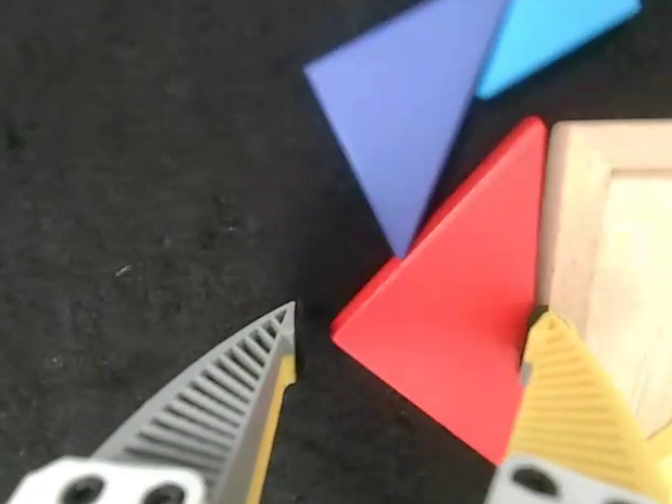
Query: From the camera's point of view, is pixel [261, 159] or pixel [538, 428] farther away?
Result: pixel [261, 159]
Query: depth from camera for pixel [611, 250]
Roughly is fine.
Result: 12cm
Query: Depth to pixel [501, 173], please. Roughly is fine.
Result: 11cm
